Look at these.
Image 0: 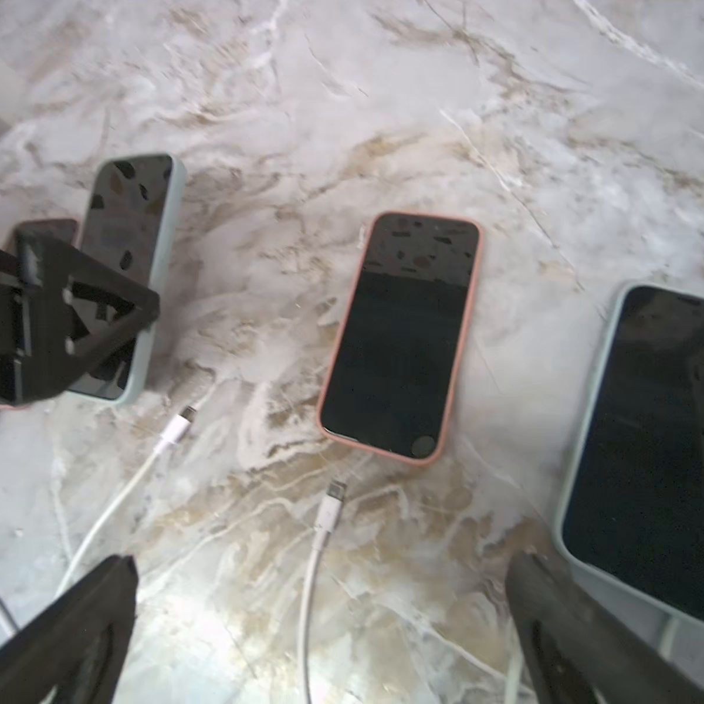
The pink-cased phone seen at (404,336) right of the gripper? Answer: Yes.
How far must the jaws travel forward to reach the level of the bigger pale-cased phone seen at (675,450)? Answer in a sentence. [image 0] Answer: The remaining forward travel before the fingers are even with the bigger pale-cased phone seen at (675,450) is 8.9 cm.
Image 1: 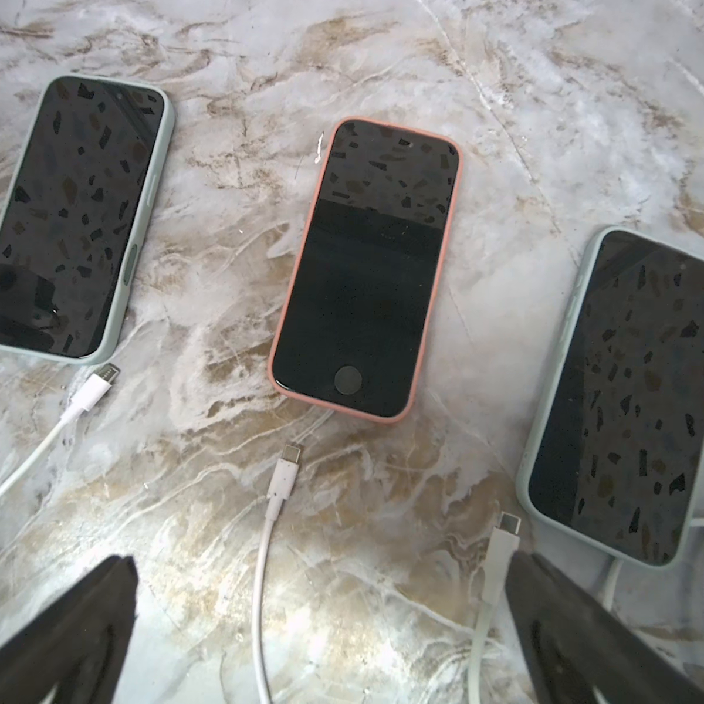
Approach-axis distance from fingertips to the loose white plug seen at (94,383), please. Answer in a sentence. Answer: Looking down the gripper's axis, the fingertips are behind the loose white plug seen at (94,383) by 10.9 cm.
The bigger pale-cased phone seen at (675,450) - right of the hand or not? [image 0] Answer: Yes.
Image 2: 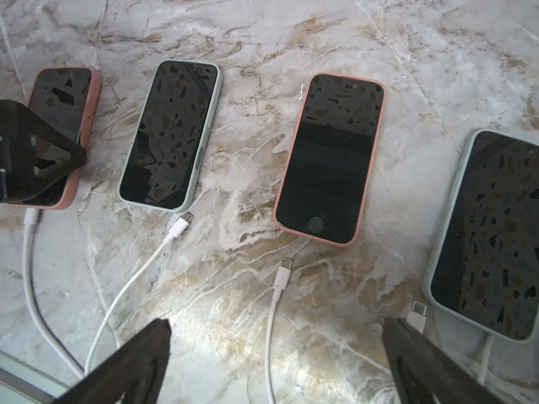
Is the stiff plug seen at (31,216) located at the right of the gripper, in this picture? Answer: No.
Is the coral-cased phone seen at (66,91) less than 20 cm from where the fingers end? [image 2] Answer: No.
